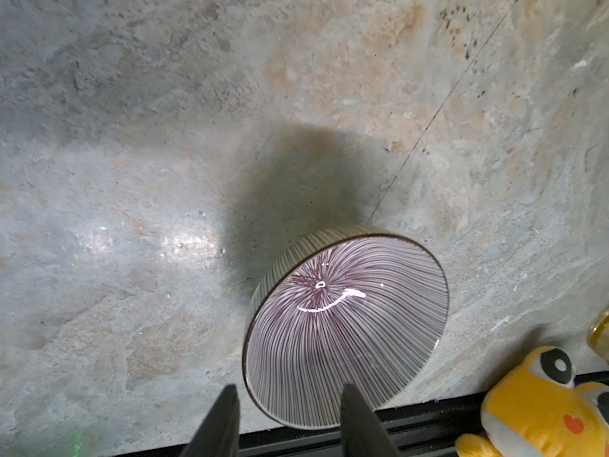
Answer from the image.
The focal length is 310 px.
1. distance from camera to point (405, 109)?
roughly 0.185 metres
2. Camera-wise, point (605, 83) or point (64, 381), which is closer?
point (64, 381)
3. Which is farther out, point (487, 124) or point (414, 49)?
point (487, 124)
